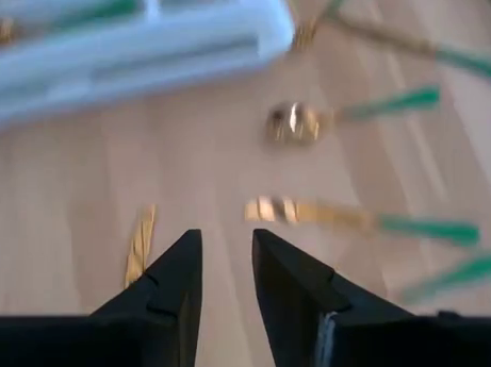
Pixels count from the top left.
Looking through the back of a transparency of this image, is the fork at pixel (357, 221) on the right or left of the knife at pixel (140, 244)?
left
If I pad the canvas so the fork at pixel (357, 221) ends up centred, which side needs the extra padding, right or left?
right
If the gripper must move toward the knife at pixel (140, 244), should it shift right or left in this view?
left
